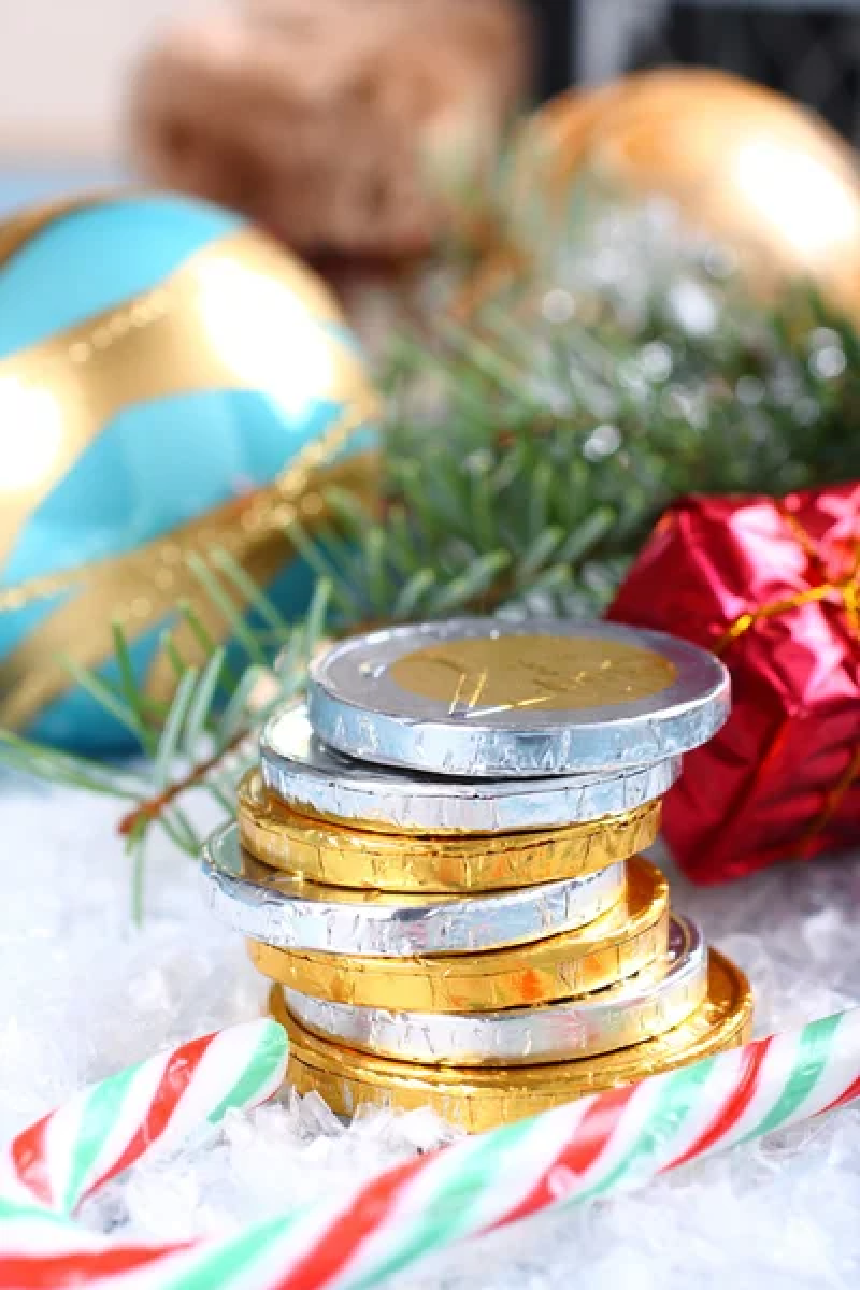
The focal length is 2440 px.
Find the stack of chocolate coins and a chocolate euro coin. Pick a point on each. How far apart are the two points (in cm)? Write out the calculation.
Stack of chocolate coins: pixel (480, 869), depth ≈ 19.3 cm
Chocolate euro coin: pixel (514, 1084), depth ≈ 19.3 cm
Offset in the image plane ≈ 1.7 cm
Depth offset = 19.3 - 19.3 = 0.0 cm
Straight-line distance = √(offset in the image plane² + depth offset²) = √(1.7² + 0.0²) = 1.7 cm
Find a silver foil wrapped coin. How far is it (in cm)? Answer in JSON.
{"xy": [392, 914], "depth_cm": 19.1}
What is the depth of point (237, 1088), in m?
0.194
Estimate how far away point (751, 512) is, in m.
0.234
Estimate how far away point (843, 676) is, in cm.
22.6
